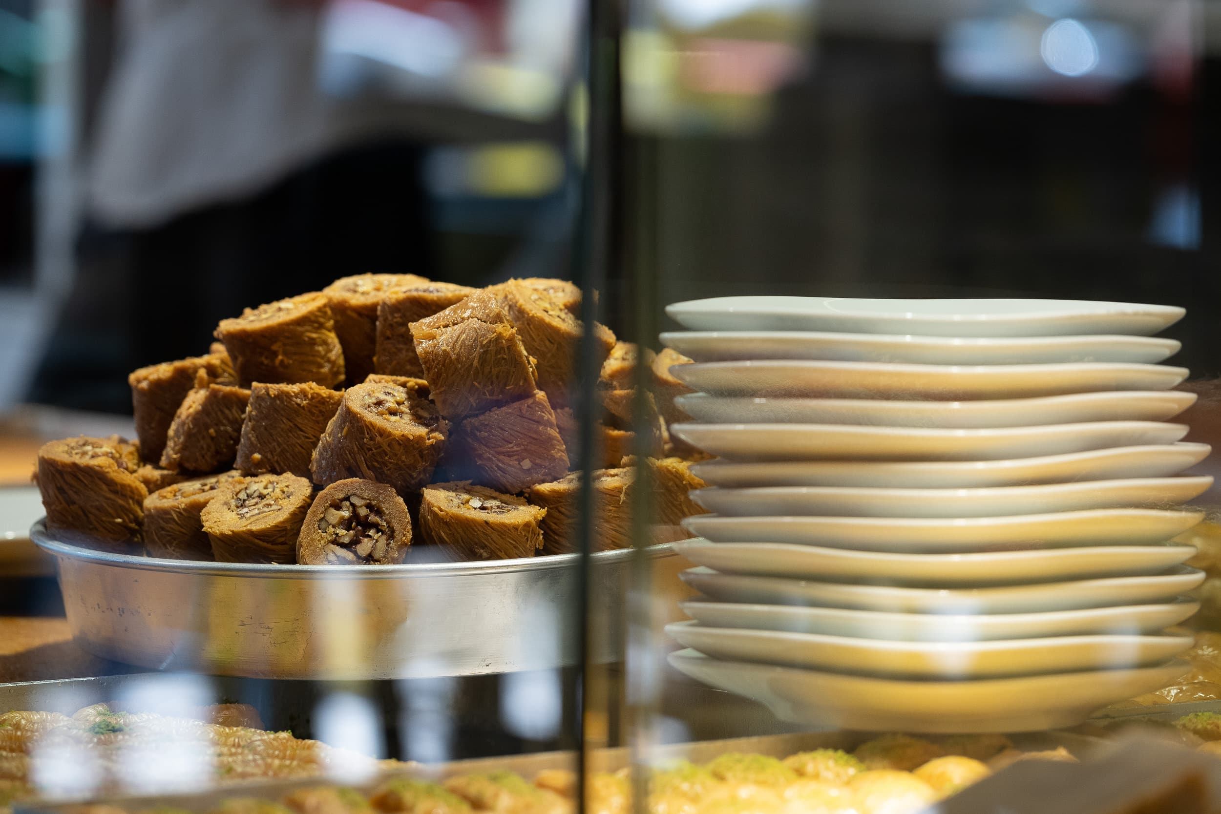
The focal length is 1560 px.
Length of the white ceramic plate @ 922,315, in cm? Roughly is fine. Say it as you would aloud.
nineteen centimetres
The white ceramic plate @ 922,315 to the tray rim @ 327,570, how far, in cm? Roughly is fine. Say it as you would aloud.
twenty-eight centimetres
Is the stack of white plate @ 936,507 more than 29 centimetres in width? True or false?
false
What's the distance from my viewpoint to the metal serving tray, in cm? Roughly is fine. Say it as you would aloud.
sixty-seven centimetres
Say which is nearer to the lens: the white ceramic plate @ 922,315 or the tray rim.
the white ceramic plate
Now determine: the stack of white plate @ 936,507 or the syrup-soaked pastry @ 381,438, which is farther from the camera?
the syrup-soaked pastry
